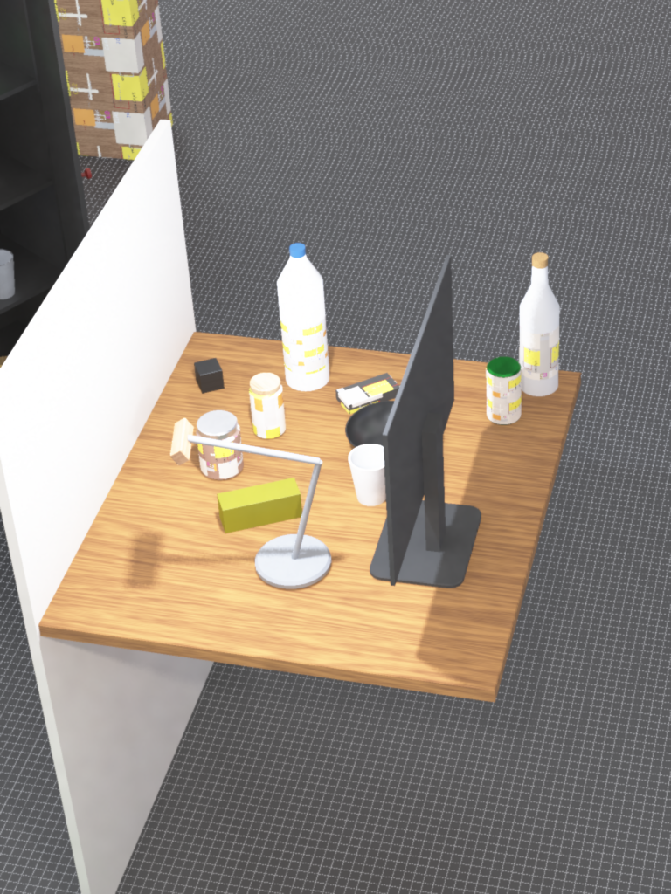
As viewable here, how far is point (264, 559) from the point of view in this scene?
3.58m

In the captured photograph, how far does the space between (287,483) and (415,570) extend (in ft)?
1.01

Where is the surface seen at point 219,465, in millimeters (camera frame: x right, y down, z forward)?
(-217, 35, 3764)

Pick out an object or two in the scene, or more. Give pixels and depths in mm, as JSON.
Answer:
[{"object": "cup", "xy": [368, 474], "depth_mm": 3649}, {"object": "jar", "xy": [217, 457], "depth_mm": 3752}]

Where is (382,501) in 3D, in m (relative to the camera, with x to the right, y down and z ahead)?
(0.086, 0.101, 3.712)

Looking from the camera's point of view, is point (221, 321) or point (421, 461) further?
point (221, 321)

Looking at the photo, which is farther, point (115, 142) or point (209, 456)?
point (115, 142)

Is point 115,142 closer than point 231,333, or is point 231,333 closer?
point 231,333

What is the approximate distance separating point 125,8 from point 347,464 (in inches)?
106.89

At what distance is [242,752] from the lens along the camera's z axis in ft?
14.39

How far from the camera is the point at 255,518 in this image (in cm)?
366.7

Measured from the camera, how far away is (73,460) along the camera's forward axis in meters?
3.59

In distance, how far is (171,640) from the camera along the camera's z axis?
346.0cm

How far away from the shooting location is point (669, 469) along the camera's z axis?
505.8 cm

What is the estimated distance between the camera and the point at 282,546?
3.61 meters

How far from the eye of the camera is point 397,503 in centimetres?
328.6

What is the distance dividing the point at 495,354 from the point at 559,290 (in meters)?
0.35

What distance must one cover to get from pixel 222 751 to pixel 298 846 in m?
0.32
